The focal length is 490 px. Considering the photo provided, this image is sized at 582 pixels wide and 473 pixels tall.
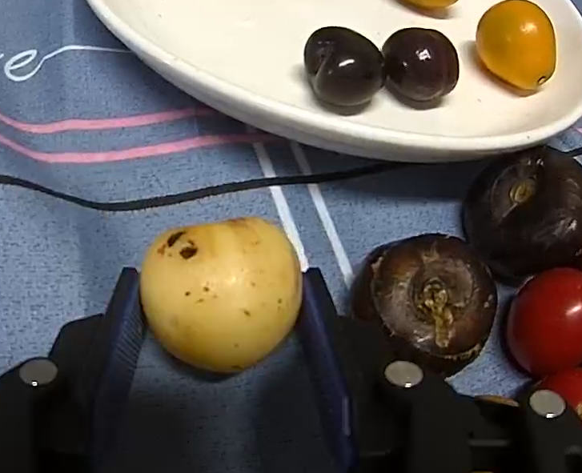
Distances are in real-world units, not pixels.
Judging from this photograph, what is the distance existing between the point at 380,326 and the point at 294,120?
0.060m

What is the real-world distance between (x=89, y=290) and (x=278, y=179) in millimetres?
71

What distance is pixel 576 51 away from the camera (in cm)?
20.0

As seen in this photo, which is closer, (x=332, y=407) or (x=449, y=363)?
(x=332, y=407)

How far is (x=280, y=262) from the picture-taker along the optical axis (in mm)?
108

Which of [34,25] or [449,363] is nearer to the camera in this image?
[449,363]

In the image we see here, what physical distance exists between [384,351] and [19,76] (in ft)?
0.534

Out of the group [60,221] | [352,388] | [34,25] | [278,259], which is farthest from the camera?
[34,25]

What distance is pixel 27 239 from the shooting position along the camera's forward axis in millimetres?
122

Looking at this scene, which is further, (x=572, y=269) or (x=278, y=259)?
(x=572, y=269)

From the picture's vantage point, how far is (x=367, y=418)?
0.078 m

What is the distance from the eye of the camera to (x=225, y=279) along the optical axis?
0.331 feet

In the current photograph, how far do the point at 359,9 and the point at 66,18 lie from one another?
14.0cm

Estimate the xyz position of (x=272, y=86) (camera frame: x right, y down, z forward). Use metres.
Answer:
(-0.006, -0.056, 0.178)

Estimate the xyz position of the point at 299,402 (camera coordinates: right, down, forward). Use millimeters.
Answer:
(3, 44, 124)

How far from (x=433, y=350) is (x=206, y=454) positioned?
0.203 ft

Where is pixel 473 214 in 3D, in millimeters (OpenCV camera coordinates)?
(62, -6, 158)

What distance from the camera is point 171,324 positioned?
10.2 centimetres

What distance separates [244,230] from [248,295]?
0.050 ft

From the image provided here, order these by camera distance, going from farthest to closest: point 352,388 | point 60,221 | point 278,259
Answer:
point 60,221, point 278,259, point 352,388

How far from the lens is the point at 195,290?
0.100m

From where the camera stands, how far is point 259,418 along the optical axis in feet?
0.392

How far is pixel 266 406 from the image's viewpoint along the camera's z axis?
0.399ft
